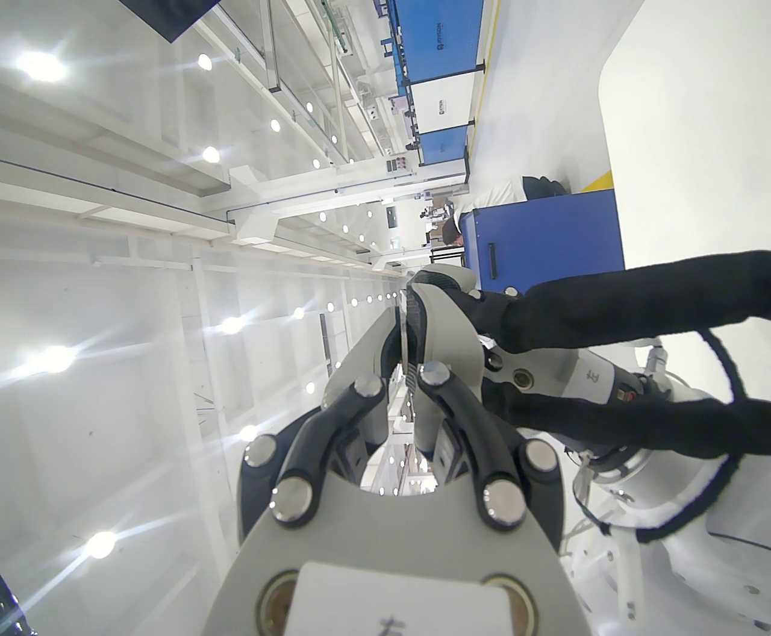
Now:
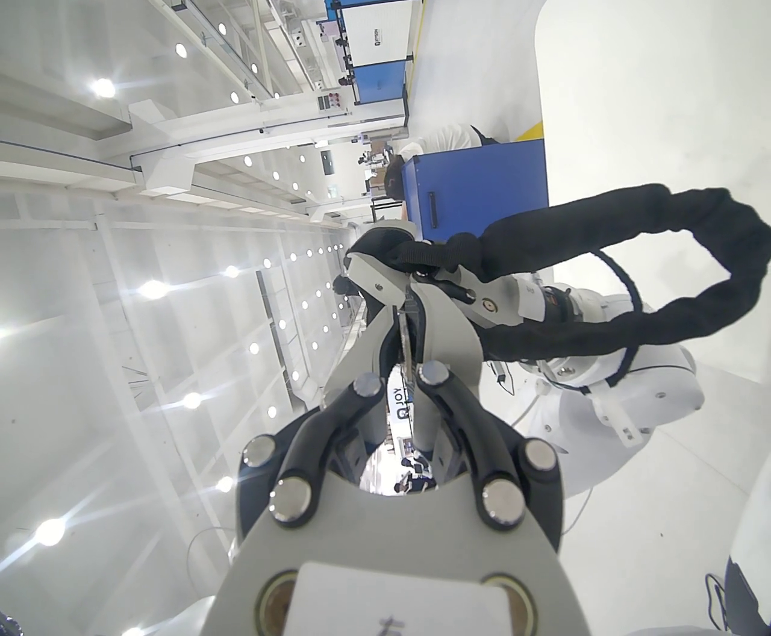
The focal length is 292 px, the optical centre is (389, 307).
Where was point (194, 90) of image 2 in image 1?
[283, 158]
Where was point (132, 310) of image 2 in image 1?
[211, 342]
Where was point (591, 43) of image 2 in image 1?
[657, 93]
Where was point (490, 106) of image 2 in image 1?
[551, 162]
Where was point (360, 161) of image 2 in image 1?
[422, 215]
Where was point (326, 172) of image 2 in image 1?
[390, 225]
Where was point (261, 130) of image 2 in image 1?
[336, 190]
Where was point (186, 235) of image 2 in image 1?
[263, 278]
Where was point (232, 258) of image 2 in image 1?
[301, 300]
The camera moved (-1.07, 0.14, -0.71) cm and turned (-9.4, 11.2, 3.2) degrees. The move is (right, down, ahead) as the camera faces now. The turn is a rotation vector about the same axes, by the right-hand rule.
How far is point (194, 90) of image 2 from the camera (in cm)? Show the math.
Same point in image 1: (283, 158)
Lens distortion: too large to triangulate
Depth by eye ≈ 492.5 cm
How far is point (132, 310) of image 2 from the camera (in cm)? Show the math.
Same point in image 1: (211, 342)
Lens distortion: too large to triangulate
Depth by eye ≈ 419.9 cm
